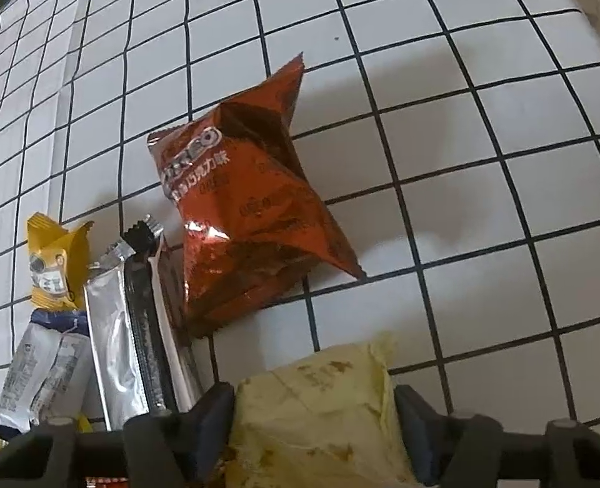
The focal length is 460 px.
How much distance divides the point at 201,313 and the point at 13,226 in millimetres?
178

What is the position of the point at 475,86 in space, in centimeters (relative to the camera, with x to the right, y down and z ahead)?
(8.1, -7.5, 19.9)

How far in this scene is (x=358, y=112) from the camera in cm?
21.3

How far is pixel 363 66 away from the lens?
0.723ft

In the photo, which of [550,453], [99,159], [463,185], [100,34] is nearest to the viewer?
[550,453]

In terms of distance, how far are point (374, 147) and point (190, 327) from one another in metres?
0.114

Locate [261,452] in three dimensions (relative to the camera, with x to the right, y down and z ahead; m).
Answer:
(-0.011, 0.058, 0.120)

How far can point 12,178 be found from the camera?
287mm

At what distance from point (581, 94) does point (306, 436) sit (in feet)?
0.623

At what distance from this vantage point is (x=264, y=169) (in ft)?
0.551

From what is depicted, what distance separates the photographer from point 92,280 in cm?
20.9

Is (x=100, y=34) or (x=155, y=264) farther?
(x=100, y=34)

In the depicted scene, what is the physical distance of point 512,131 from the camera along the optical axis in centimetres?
18.7

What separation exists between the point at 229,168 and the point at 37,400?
145 millimetres

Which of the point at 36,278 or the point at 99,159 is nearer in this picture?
the point at 36,278

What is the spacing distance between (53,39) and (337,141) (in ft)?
0.936

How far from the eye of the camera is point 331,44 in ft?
0.759

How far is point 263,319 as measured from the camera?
196mm

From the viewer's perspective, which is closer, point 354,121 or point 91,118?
point 354,121

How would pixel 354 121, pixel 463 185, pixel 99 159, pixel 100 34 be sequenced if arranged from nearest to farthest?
pixel 463 185 → pixel 354 121 → pixel 99 159 → pixel 100 34

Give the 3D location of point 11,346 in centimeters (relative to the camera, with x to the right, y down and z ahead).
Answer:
(-17.9, 5.9, 24.2)

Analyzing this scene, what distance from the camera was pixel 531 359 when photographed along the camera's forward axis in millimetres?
158

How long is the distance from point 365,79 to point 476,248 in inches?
3.91
